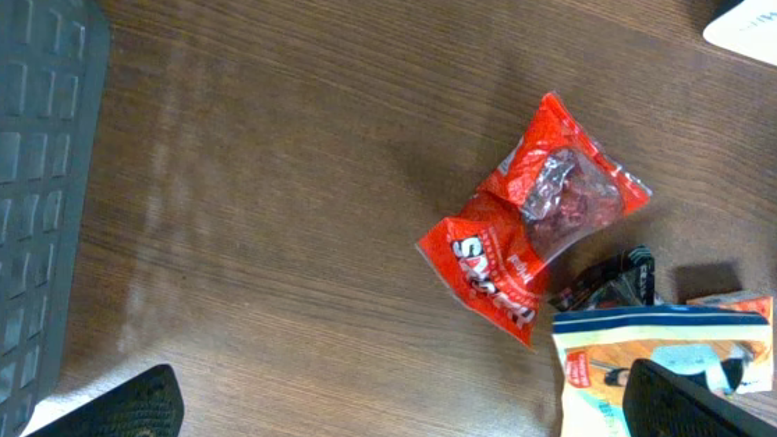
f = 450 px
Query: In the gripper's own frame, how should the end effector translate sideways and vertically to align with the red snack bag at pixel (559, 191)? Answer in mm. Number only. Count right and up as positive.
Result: 104, -41
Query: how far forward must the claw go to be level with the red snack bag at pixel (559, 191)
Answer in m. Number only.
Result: 0.217
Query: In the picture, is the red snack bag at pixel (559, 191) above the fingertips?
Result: yes
